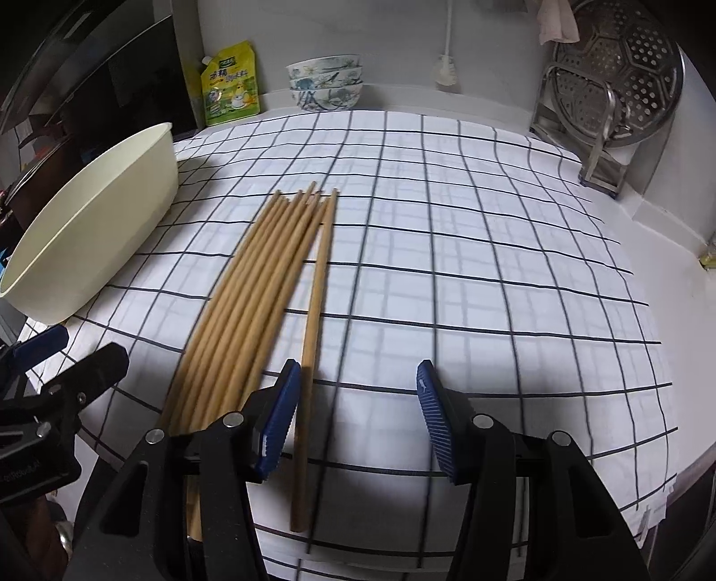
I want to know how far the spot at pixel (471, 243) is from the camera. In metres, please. 0.18 metres
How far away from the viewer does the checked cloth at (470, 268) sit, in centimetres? 17 centimetres
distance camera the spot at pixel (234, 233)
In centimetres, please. 20 centimetres
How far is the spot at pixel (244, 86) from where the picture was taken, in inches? 15 inches
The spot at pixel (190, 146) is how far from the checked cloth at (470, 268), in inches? 18 inches
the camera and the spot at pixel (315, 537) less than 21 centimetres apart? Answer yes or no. yes
